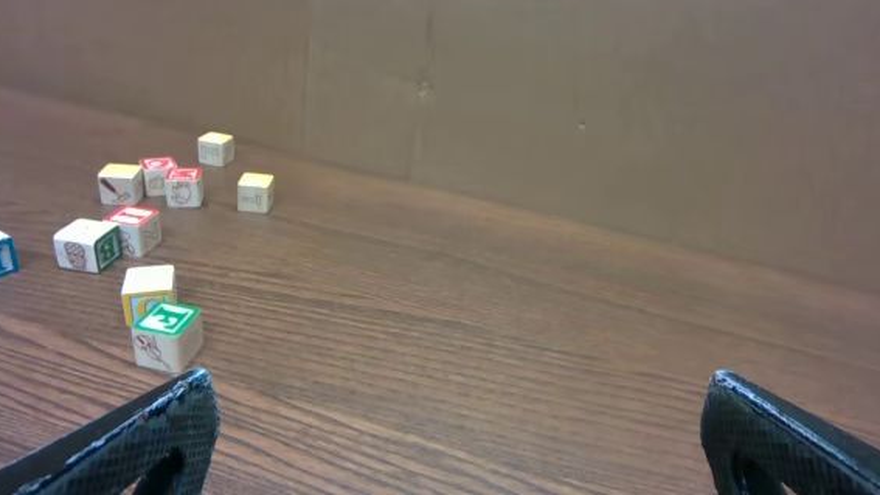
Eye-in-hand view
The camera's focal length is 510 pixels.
end effector tip to the green-faced cube located at (166, 332) distance = 28 cm
the red-bordered white cube located at (138, 221) lateral side relative to the gripper = left
TCP advance needed to reach the red-bordered white cube located at (138, 221) = 29 cm
